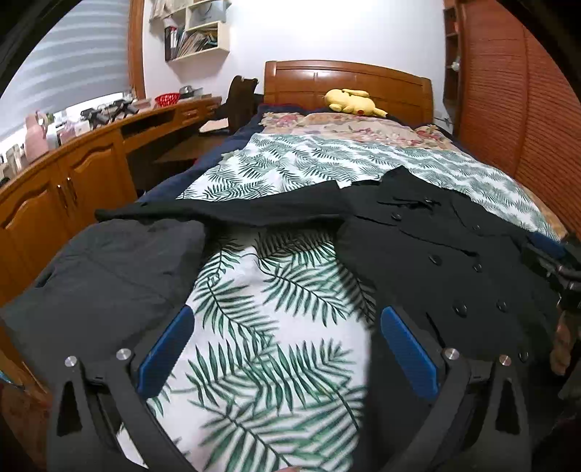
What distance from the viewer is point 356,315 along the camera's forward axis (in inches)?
9.37

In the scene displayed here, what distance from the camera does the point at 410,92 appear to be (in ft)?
4.52

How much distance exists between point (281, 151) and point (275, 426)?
770mm

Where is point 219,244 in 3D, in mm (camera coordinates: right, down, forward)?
(-103, 4, 319)

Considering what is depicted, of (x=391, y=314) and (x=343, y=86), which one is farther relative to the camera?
(x=343, y=86)

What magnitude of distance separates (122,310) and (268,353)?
161 millimetres

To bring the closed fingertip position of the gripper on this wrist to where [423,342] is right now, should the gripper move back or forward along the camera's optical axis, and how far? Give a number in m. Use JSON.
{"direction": "back", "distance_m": 0.057}

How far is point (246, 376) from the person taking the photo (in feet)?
0.56

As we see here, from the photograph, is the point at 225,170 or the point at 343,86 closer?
the point at 225,170

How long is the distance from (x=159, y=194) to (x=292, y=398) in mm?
550

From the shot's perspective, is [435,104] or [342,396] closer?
[342,396]

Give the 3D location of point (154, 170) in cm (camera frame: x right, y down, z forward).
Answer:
(-81.0, -42.5, 111.3)

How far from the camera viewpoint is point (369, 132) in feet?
3.90

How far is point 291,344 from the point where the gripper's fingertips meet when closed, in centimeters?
10.4

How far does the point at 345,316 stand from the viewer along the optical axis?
23.8 cm

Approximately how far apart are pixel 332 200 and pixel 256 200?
0.12 m

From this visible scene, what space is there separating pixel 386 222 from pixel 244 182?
369mm

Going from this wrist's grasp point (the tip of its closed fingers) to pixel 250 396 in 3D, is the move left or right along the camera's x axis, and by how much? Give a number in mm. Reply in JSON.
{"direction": "left", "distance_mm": 33}

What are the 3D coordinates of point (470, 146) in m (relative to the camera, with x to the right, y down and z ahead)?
(1.285, -0.679, 1.085)

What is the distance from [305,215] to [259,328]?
0.17 meters

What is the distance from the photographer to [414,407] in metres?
0.13

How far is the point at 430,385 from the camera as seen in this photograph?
5.7cm

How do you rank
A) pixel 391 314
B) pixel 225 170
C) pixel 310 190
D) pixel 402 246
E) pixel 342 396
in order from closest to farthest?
pixel 391 314 < pixel 342 396 < pixel 402 246 < pixel 310 190 < pixel 225 170

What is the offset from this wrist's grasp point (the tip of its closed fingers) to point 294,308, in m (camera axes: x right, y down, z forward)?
(0.006, 0.042, 0.121)

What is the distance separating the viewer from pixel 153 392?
0.06m

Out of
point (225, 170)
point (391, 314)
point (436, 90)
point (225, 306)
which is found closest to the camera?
point (391, 314)

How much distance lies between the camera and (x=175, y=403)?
0.14 meters
